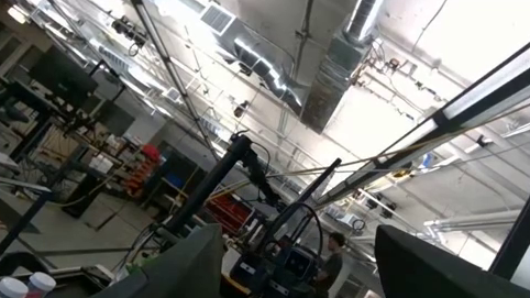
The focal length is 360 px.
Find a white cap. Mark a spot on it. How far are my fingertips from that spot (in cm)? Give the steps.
Where the fingertips would meet: pixel (301, 239), depth ≈ 11.0 cm
White cap: pixel (12, 287), depth ≈ 34.8 cm
Forward = object depth − fingertip depth = 34.8 − 11.0 = 23.8 cm
Right of the fingertips ≈ -26.2 cm
Down from the fingertips ≈ 9.0 cm
Total distance = √(forward² + right² + down²) = √(23.8² + (-26.2)² + 9.0²) = 36.5 cm
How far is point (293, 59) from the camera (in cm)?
340.0
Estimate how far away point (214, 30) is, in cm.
306.2
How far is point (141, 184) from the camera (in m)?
4.315
